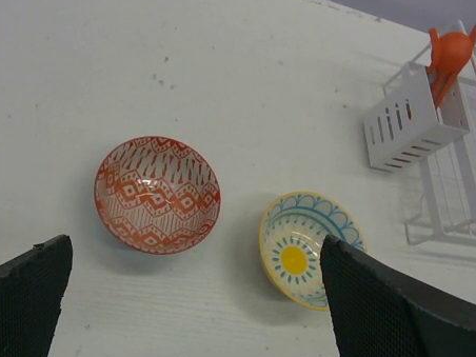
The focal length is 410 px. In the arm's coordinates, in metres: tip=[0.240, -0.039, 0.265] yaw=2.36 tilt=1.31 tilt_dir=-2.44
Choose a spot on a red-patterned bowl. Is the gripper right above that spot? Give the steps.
Red-patterned bowl: at (157, 187)
Spot straight below the gripper: (116, 344)
Gap right in the image ≈ 0.025 m
Gap up in the image ≈ 0.152 m
Image right, in the arm's axes = (cos(yaw), sin(yaw)) = (cos(2.36), sin(2.36)) = (-0.710, 0.704)
Image up, in the arm's axes = (-sin(yaw), cos(yaw)) = (-0.704, -0.710)
Move = gap right × image right + gap up × image up = 0.025 × (-0.710, 0.704) + 0.152 × (-0.704, -0.710) = (-0.125, -0.090) m
Goal = tip + move = (0.240, -0.039) + (-0.125, -0.090) = (0.115, -0.129) m
Length of the move = √((-0.125)² + (-0.090)²) = 0.154 m
Lined up (within 0.02 m)? 0.154 ≥ 0.02, so no
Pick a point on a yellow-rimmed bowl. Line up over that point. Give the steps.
Yellow-rimmed bowl: at (297, 221)
Spot straight below the gripper: (116, 344)
Gap right in the image ≈ 0.181 m
Gap up in the image ≈ 0.132 m
Image right, in the arm's axes = (cos(yaw), sin(yaw)) = (cos(2.36), sin(2.36)) = (-0.710, 0.704)
Image up, in the arm's axes = (-sin(yaw), cos(yaw)) = (-0.704, -0.710)
Move = gap right × image right + gap up × image up = 0.181 × (-0.710, 0.704) + 0.132 × (-0.704, -0.710) = (-0.221, 0.034) m
Goal = tip + move = (0.240, -0.039) + (-0.221, 0.034) = (0.019, -0.005) m
Length of the move = √((-0.221)² + 0.034²) = 0.224 m
Lined up to begin with (within 0.02 m)? 0.224 ≥ 0.02, so no
